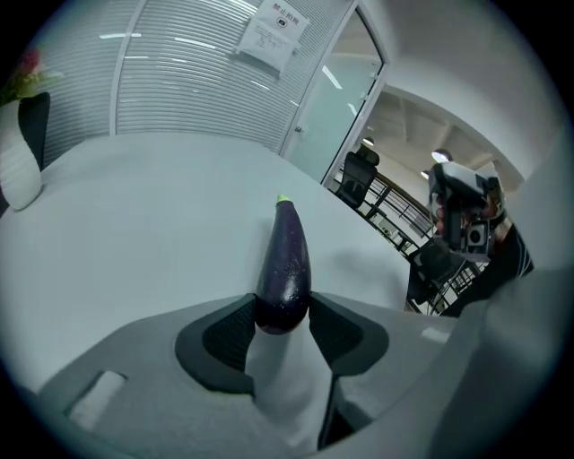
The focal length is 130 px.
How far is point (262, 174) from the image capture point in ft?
1.325

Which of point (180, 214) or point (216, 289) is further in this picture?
point (180, 214)

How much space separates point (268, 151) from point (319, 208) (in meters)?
0.534

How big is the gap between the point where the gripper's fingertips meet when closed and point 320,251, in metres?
0.132

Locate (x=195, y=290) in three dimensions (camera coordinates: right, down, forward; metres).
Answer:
(-0.093, 0.064, 0.114)

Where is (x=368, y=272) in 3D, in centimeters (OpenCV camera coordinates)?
(15.9, 8.8, 23.5)

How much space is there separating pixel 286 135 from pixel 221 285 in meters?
1.171

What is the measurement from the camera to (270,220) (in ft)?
0.810

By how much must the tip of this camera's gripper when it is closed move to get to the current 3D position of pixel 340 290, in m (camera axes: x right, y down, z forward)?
(0.071, 0.039, 0.072)

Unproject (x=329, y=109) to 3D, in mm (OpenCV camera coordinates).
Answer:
(583, -1620, 1459)

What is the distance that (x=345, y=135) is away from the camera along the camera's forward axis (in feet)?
4.931

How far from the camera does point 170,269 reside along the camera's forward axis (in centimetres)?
11.7

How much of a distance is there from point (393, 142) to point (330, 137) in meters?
4.465

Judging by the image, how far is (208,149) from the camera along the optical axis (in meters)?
0.430

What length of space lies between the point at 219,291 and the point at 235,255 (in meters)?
0.052

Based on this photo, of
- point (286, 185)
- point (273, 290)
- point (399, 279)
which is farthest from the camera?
point (286, 185)

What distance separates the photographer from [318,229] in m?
0.283

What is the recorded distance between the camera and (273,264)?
0.113 m

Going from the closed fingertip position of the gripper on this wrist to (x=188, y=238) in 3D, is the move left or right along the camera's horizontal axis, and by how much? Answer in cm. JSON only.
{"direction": "left", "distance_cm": 13.6}

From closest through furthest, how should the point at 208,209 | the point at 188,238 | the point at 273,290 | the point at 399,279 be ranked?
1. the point at 273,290
2. the point at 188,238
3. the point at 208,209
4. the point at 399,279

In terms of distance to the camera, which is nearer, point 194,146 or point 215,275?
point 215,275

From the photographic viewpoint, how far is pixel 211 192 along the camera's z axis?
244 millimetres

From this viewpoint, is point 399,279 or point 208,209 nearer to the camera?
point 208,209

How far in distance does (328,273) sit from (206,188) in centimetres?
27.8

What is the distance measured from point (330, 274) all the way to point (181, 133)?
2.956ft

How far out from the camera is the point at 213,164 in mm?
343

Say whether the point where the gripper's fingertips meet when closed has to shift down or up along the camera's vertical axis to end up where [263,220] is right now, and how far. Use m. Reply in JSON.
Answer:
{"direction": "up", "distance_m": 0.067}
